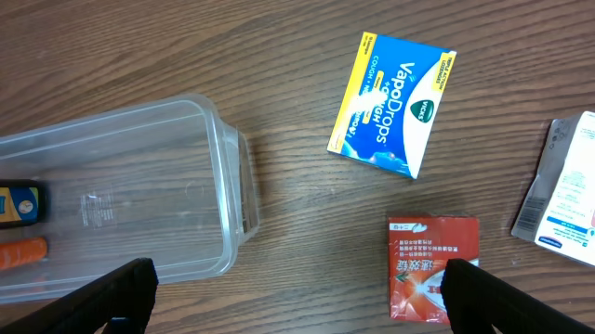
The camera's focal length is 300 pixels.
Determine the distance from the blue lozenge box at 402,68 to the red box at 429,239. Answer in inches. They're about 5.8in apart.
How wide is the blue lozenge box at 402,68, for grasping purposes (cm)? Around 7.9cm across.
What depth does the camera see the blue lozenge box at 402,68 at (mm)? The blue lozenge box at 402,68 sits about 260mm away.
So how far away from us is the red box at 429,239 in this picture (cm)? Depth: 24.9cm.
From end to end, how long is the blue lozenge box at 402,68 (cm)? It comes to about 11.1cm.
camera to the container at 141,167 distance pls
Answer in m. It's 0.336m away.
